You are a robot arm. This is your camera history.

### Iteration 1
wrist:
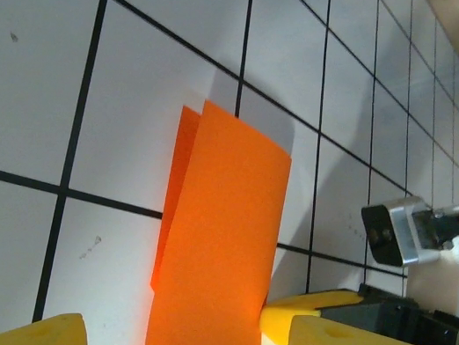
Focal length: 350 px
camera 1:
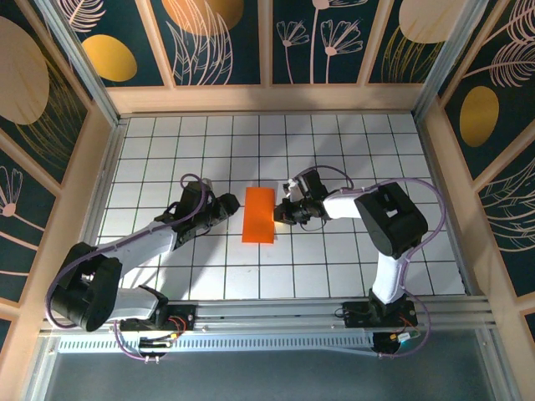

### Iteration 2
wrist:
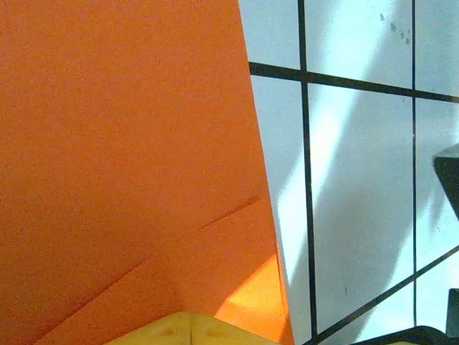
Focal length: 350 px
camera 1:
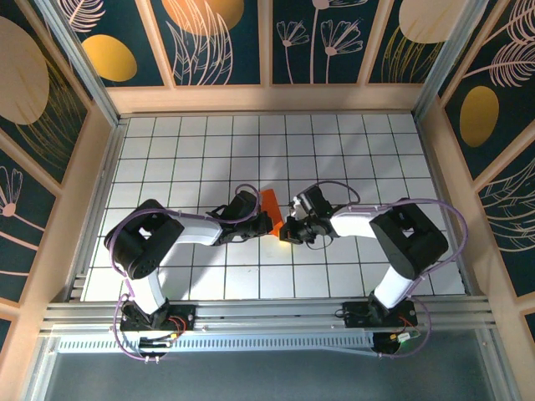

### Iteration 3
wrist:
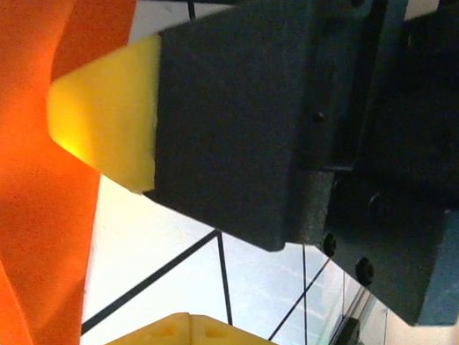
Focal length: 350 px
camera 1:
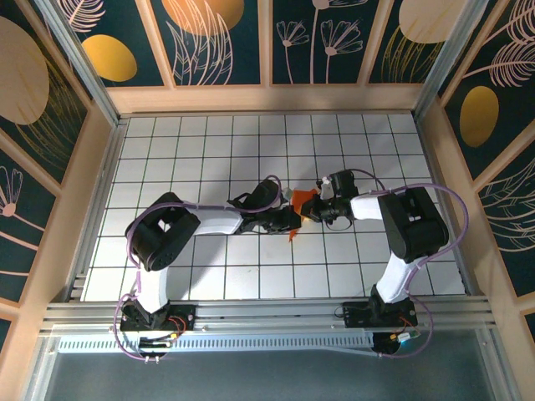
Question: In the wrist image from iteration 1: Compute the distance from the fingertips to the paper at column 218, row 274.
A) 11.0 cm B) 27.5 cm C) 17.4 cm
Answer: A)

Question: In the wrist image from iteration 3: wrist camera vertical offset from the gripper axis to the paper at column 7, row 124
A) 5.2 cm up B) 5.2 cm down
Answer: A)

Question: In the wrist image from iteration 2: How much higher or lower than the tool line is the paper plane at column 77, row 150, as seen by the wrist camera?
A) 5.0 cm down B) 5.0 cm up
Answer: B)

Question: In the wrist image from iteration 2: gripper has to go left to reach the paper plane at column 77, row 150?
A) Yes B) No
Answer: A)

